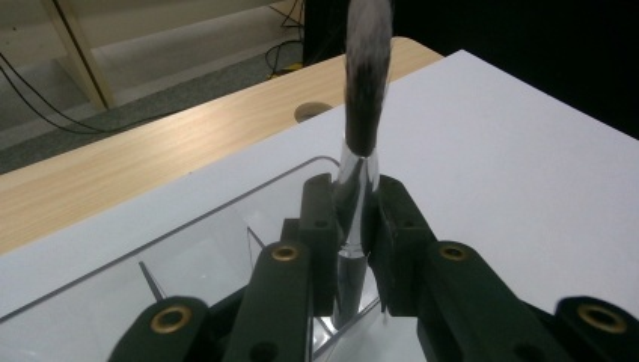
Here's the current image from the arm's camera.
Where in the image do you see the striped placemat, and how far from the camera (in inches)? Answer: No striped placemat in view.
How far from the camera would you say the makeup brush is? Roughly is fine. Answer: 3 in.
